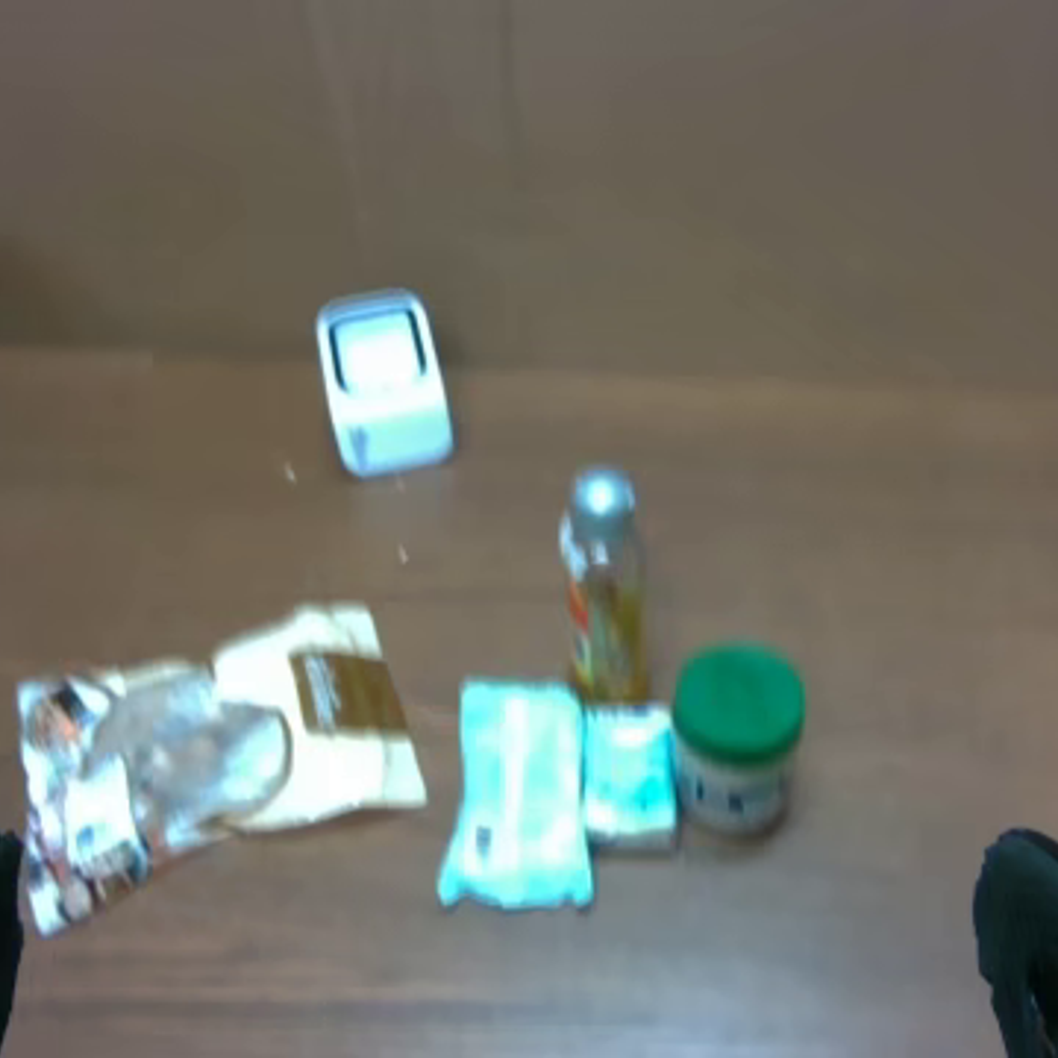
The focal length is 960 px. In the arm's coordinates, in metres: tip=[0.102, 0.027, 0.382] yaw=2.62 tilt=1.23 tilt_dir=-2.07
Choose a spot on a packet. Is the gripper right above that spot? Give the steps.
Packet: pixel (518, 868)
Where the gripper would land: below the picture
Offset right in the picture ~ -0.033 m
Offset up in the picture ~ 0.185 m
Picture right, in the arm's axes = (cos(yaw), sin(yaw)) = (cos(2.62), sin(2.62)) = (-0.867, 0.498)
Picture up, in the arm's axes = (-sin(yaw), cos(yaw)) = (-0.498, -0.867)
Move = offset right * picture right + offset up * picture up = -0.033 * (-0.867, 0.498) + 0.185 * (-0.498, -0.867) = (-0.064, -0.177) m
Goal = tip + move = (0.102, 0.027) + (-0.064, -0.177) = (0.038, -0.150) m
Distance to move = sqrt((-0.064)**2 + (-0.177)**2) = 0.188 m
Lined up (within 0.02 m)? 0.188 >= 0.02, so no
